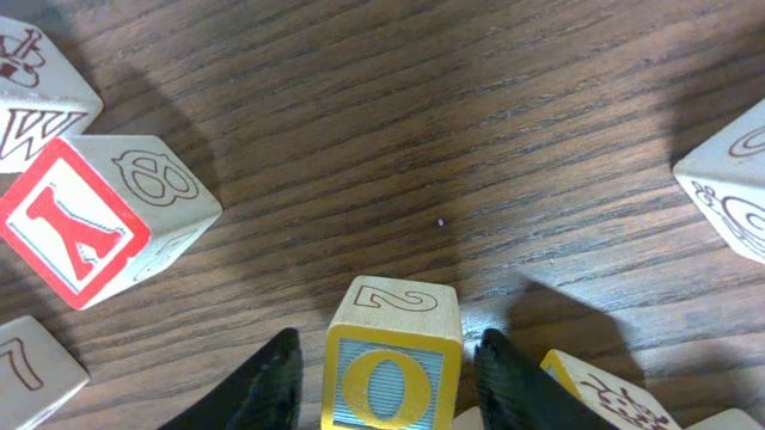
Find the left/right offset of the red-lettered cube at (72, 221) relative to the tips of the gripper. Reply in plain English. Just about 68 mm left.
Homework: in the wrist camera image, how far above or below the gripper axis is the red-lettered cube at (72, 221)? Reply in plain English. 34 mm up in the wrist view.
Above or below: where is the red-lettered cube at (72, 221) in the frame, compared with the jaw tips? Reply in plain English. The red-lettered cube at (72, 221) appears above the jaw tips in the frame.
